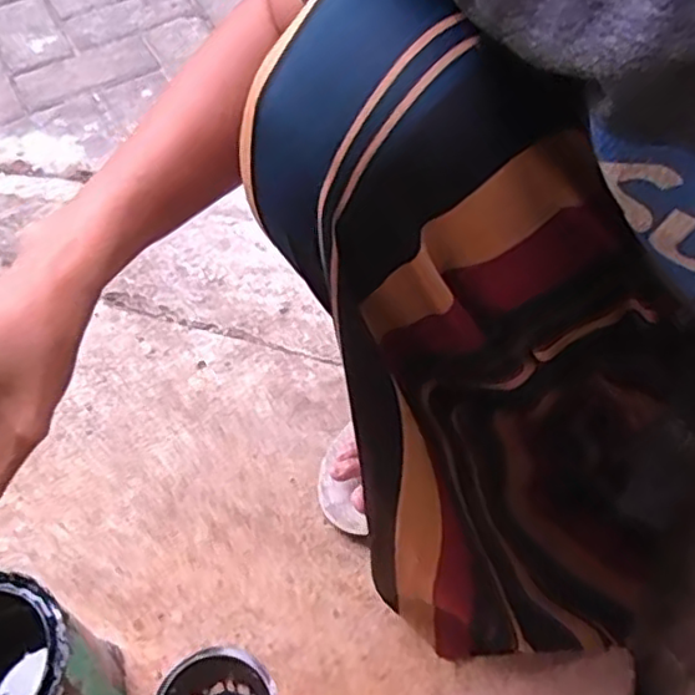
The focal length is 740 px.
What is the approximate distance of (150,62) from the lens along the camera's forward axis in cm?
105.8

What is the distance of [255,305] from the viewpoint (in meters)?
0.696

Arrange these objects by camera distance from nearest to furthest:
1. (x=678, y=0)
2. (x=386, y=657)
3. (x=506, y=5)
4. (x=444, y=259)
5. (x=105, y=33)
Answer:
1. (x=678, y=0)
2. (x=506, y=5)
3. (x=444, y=259)
4. (x=386, y=657)
5. (x=105, y=33)

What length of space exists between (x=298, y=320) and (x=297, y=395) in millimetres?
93

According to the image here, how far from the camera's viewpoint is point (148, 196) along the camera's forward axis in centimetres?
35.0

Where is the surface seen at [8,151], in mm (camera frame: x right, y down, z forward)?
(-443, -255, 948)

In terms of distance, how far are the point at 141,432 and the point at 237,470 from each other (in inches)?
3.56

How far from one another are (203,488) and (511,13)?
0.440m

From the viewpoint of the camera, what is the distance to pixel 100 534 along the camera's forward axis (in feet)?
1.808

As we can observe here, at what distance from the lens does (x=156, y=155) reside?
0.349m

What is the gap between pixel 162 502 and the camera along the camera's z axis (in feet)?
1.855

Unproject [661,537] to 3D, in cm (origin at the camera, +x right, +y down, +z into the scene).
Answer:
(21.7, 13.3, 52.9)

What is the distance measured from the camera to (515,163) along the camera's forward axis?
24.3 centimetres

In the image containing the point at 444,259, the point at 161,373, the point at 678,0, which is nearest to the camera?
the point at 678,0

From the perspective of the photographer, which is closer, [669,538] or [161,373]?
[669,538]

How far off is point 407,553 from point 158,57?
3.006 ft

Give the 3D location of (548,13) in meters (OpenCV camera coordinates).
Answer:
(0.052, -0.088, 0.202)

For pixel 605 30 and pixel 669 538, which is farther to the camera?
pixel 669 538

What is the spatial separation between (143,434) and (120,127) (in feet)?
1.766

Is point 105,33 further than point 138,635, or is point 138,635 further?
point 105,33

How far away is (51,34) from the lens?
3.586ft

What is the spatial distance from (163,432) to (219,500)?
0.079 m

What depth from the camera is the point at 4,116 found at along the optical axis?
3.234 ft
